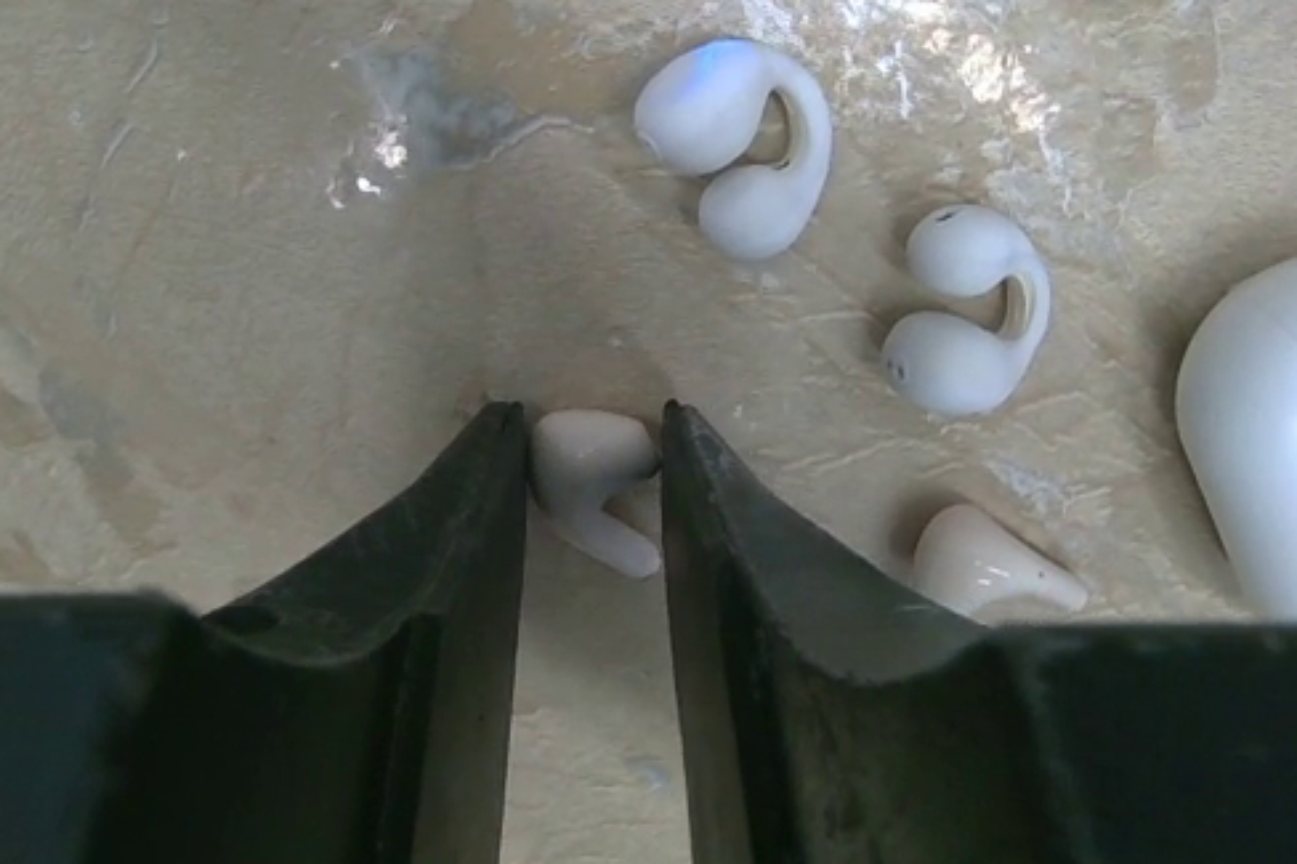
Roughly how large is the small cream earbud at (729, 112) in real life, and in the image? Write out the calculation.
Actual size: about 2.6 cm
Endpoints: (689, 52), (804, 221)
Size in the image = sqrt((804 - 689)^2 + (221 - 52)^2) = 204 px
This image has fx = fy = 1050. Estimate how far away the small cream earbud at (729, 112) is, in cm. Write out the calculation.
Distance = focal length * actual size / size in the image = 1050 * 2.6 / 204 = 13.4 cm
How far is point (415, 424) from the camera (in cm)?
15.1
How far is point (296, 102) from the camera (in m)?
0.134
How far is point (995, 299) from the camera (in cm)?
14.5
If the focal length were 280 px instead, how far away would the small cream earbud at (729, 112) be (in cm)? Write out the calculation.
Distance = focal length * actual size / size in the image = 280 * 2.6 / 204 = 3.6 cm
